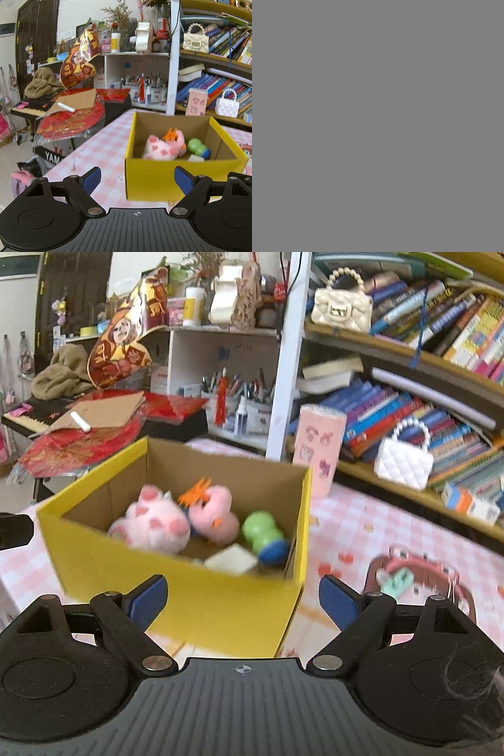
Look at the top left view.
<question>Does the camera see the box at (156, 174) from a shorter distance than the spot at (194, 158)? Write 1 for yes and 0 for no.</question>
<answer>1</answer>
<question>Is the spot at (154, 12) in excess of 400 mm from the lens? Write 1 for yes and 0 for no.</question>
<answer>1</answer>
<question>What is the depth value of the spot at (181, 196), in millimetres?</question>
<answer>The camera is 253 mm from the spot at (181, 196).</answer>
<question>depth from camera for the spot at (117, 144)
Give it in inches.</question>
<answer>Somewhere near 18.5 in.</answer>
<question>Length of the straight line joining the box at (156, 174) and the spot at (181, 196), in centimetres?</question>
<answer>I get 9.0 cm.</answer>
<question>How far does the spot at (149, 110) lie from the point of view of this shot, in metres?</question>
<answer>Approximately 0.830 m.</answer>
